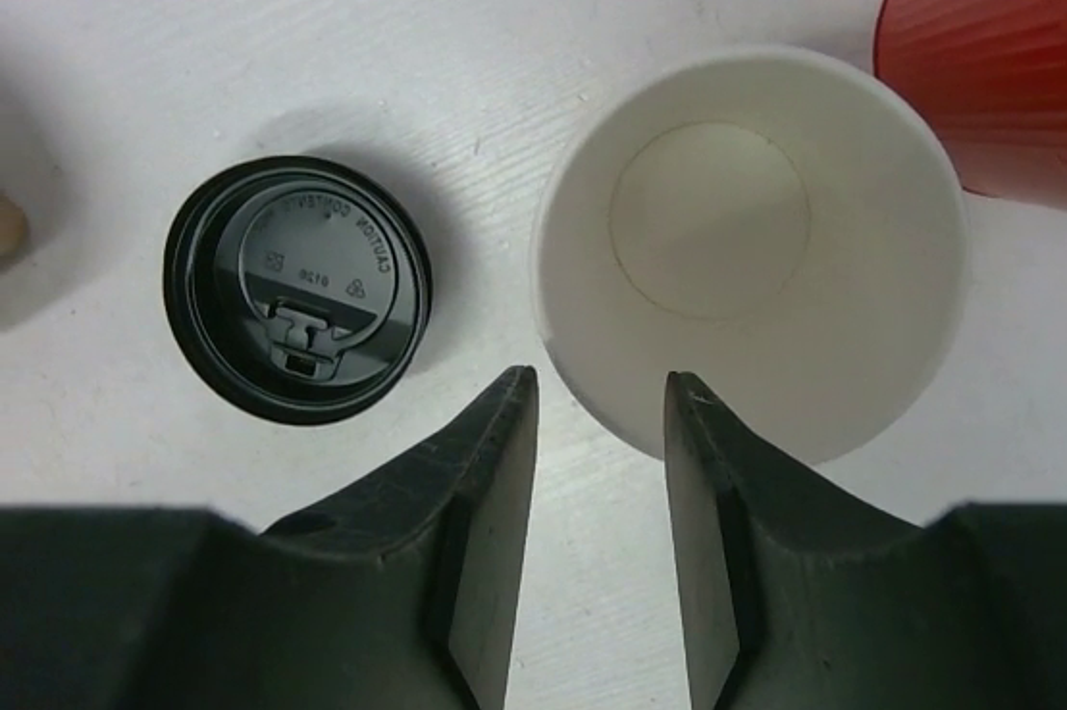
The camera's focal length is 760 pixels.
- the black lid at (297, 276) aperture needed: 9.3 cm
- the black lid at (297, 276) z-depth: 27.0 cm
